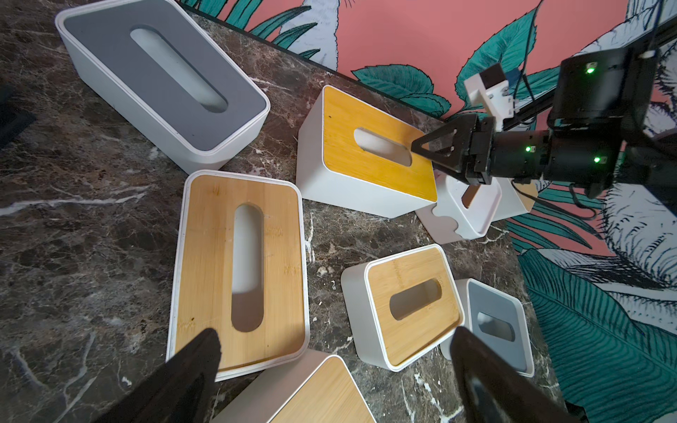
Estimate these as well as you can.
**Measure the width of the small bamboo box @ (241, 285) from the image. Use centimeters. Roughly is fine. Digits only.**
12

